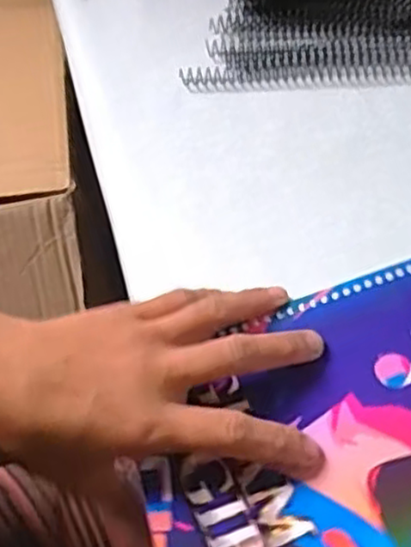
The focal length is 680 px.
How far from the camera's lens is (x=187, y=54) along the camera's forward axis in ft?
1.515

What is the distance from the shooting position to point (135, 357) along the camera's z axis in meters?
0.325

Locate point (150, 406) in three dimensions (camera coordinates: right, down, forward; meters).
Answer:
(-0.023, 0.056, 0.316)

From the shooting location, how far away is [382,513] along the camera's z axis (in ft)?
1.055

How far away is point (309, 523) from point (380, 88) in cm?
27.3

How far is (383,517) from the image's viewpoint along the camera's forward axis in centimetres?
32.1

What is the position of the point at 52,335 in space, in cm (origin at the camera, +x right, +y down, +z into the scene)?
(-6.8, 2.6, 32.3)

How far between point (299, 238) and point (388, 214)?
2.14 inches

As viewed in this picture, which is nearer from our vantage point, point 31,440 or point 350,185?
point 31,440

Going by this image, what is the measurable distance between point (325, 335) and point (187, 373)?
0.264ft

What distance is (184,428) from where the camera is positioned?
315mm

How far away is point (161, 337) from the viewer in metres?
0.336

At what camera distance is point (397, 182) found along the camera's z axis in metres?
0.406

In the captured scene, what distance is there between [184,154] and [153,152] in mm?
20

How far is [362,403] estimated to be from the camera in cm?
34.4

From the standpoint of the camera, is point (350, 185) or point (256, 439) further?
point (350, 185)

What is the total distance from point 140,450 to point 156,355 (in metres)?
0.040

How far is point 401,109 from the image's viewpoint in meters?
0.432

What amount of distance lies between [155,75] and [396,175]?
179 mm

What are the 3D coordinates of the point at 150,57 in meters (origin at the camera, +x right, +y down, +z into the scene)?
(-0.040, -0.154, 0.470)
